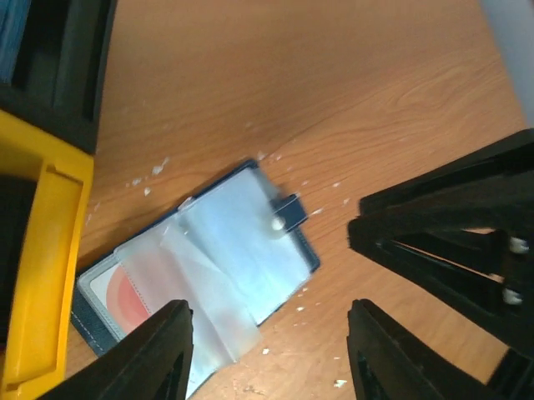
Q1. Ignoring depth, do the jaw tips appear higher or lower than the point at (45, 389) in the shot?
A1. higher

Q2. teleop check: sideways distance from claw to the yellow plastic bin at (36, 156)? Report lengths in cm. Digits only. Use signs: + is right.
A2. -10.5

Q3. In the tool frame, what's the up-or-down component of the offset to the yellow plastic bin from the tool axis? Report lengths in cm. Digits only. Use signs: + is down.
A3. -2.9

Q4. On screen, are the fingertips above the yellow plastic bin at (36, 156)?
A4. no

